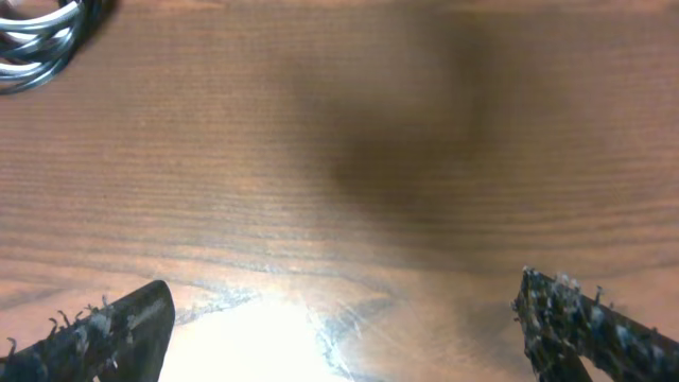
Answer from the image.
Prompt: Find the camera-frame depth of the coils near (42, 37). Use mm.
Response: ~208 mm.

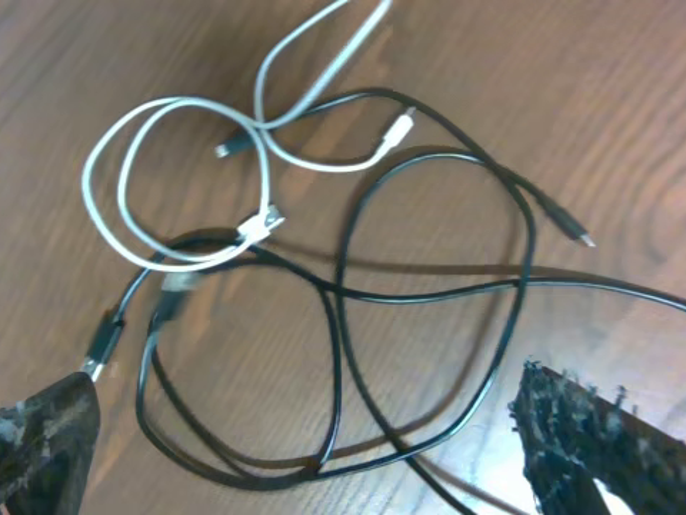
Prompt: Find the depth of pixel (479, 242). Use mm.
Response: ~269 mm.

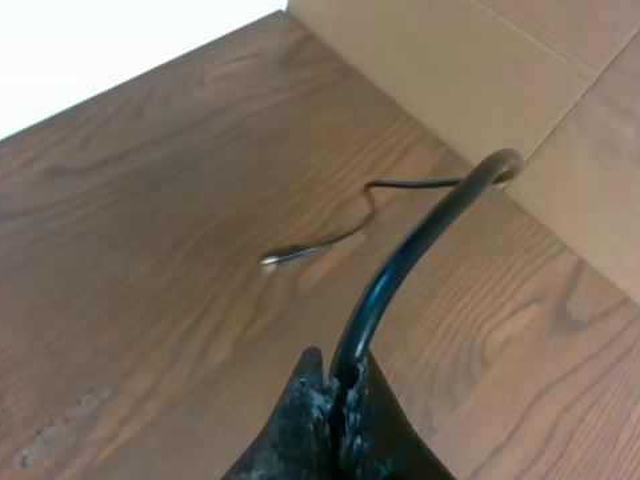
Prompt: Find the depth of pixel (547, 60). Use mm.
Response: ~406 mm.

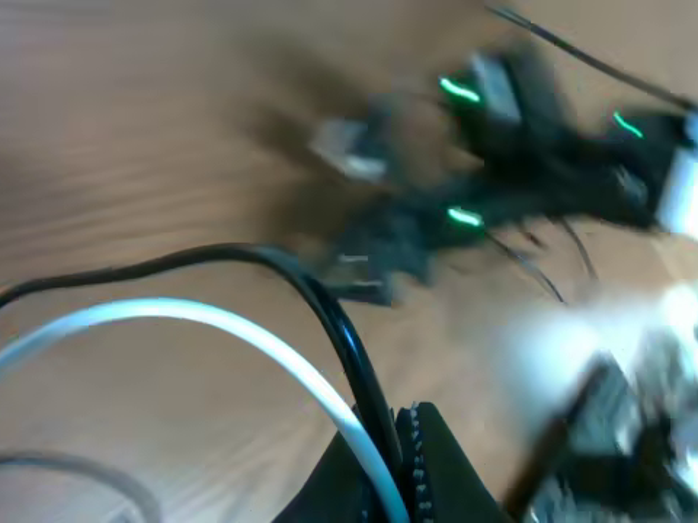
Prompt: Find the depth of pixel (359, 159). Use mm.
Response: ~351 mm.

